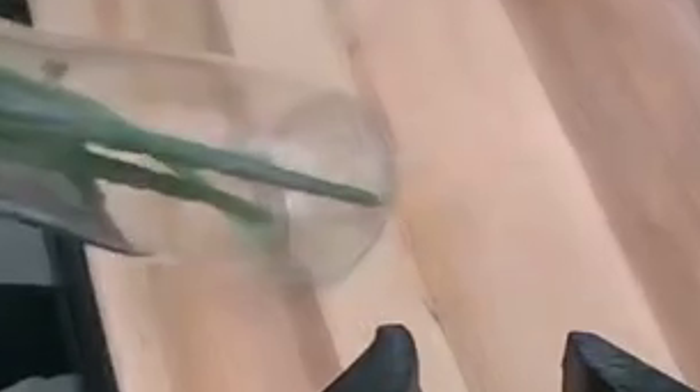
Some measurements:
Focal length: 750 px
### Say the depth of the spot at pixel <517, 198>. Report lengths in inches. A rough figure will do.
I'd estimate 7in.

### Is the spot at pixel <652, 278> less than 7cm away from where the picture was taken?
No.

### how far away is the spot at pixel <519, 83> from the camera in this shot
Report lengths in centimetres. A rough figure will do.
It's about 19cm away.

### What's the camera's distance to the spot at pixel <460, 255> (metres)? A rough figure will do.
Roughly 0.20m from the viewpoint.

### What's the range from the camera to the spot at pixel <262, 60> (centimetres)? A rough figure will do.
26cm.

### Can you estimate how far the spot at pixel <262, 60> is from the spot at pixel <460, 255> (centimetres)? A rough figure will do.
The distance is about 10cm.

